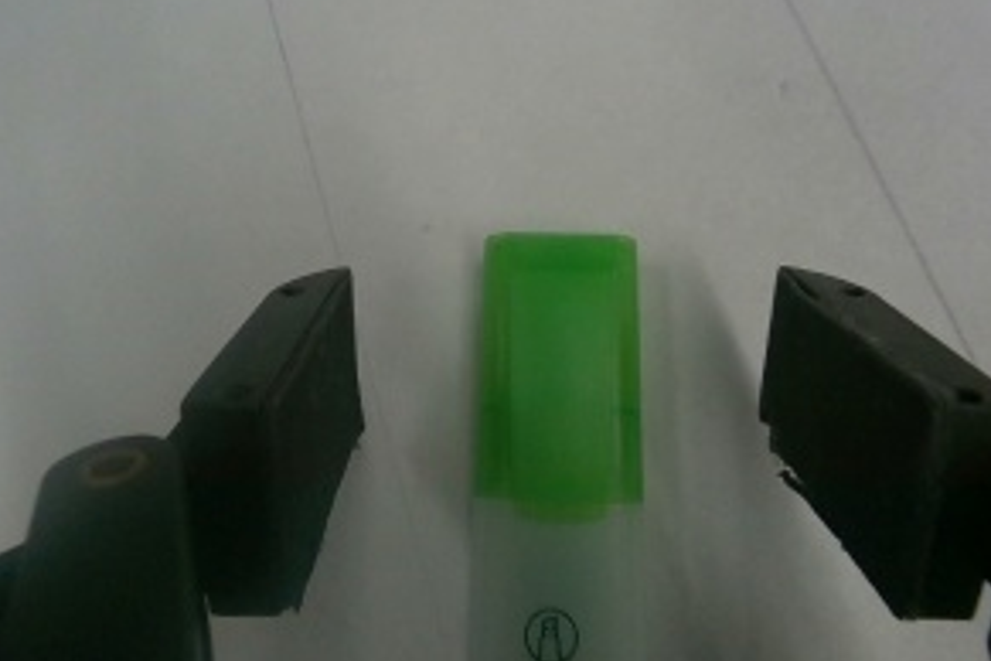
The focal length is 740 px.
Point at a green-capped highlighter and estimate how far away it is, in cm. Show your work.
Pixel: (560, 424)
Edges: (478, 461), (641, 461)
Span in pixels = 641 - 478 = 163 px
Real span ≈ 2.3 cm
Depth = focal length × real span / span in pixels = 740 × 2.3 / 163 = 10.4 cm
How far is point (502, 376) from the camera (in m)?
0.105
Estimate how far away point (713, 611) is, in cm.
10.9
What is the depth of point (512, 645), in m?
0.096
